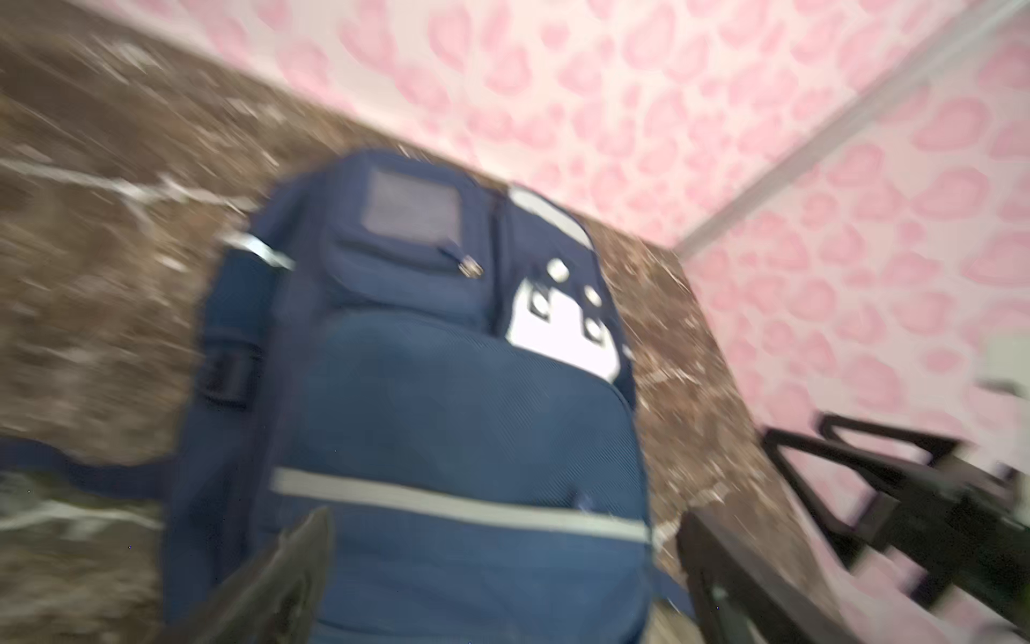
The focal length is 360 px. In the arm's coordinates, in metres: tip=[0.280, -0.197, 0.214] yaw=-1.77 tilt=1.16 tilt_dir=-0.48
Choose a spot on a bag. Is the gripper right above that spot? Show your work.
Bag: pixel (416, 392)
Going straight down, the gripper lands at: (374, 560)
Error right in the picture ~ 0.005 m
Error up in the picture ~ 0.076 m
Picture right, in the arm's axes = (cos(yaw), sin(yaw)) = (cos(-1.77), sin(-1.77)) = (-0.198, -0.980)
Picture up, in the arm's axes = (-sin(yaw), cos(yaw)) = (0.980, -0.198)
Move = error right * picture right + error up * picture up = 0.005 * (-0.198, -0.980) + 0.076 * (0.980, -0.198) = (0.073, -0.020) m
Goal = tip + move = (0.280, -0.197) + (0.073, -0.020) = (0.353, -0.217) m
Length of the move = sqrt(0.073**2 + (-0.020)**2) = 0.076 m
Lined up (within 0.02 m)? 0.076 >= 0.02, so no
